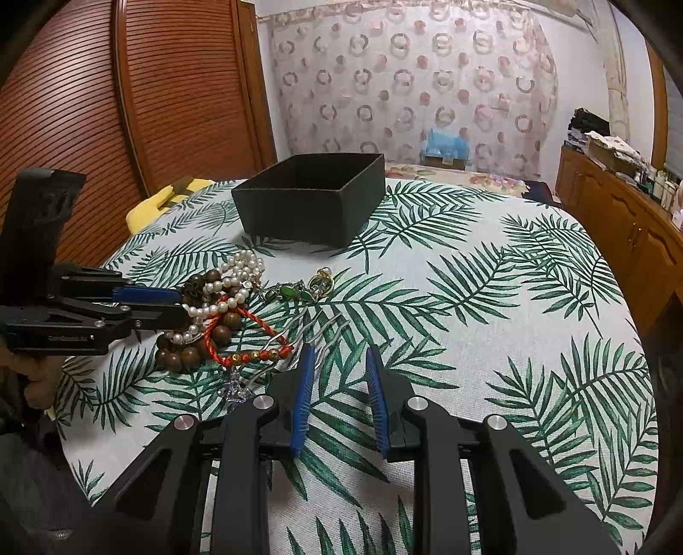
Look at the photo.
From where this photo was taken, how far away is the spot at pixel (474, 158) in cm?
167.4cm
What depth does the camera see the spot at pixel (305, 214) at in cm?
22.6cm
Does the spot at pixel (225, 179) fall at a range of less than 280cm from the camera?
Yep
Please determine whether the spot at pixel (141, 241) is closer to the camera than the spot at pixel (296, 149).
Yep
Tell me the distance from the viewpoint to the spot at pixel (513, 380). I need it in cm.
12.2cm
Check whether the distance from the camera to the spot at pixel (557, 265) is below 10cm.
Nope
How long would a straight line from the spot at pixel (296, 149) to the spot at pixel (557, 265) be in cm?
241.7cm
